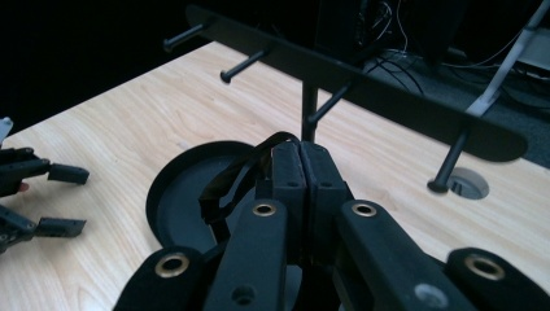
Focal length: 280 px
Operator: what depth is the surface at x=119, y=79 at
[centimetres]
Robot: Looks like 92.0 centimetres.
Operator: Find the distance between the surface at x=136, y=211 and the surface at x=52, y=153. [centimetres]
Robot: Best guess: 18.9 centimetres.
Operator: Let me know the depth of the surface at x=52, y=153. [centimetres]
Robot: Roughly 40.7 centimetres.
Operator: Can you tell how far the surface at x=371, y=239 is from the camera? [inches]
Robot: Close to 2.4 inches.
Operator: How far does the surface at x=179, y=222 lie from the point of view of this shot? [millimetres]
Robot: The surface at x=179, y=222 sits about 317 millimetres away.
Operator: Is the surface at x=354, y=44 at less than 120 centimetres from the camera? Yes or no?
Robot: No.
